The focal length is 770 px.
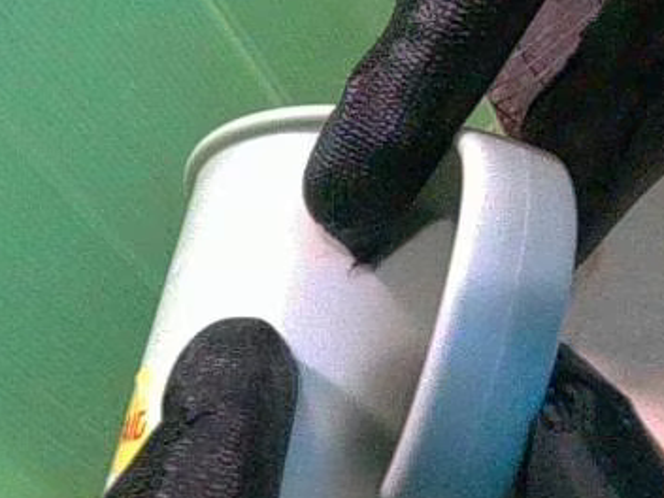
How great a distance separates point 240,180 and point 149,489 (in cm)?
6.5

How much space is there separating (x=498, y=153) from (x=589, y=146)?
0.034m

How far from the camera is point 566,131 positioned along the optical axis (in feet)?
0.394

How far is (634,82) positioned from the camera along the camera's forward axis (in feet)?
0.373

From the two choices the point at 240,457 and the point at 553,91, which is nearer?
the point at 240,457

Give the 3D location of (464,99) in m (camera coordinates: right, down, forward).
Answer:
(0.016, -0.017, 0.091)

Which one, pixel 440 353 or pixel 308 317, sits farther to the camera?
pixel 308 317

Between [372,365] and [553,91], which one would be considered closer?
[372,365]

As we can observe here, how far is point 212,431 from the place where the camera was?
0.070m

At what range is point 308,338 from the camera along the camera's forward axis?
4.04 inches

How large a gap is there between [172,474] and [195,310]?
57mm

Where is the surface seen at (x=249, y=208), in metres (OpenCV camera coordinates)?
(-0.013, -0.006, 0.118)

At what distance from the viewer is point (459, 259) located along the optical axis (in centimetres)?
8.1

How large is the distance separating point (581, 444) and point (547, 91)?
75 millimetres

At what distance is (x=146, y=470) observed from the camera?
6.7 centimetres

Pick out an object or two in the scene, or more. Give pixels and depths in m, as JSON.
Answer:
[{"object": "cup", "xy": [440, 359], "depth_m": 0.077}]

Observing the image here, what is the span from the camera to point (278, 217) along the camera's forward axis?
11.3 cm

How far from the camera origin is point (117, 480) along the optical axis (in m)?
0.069
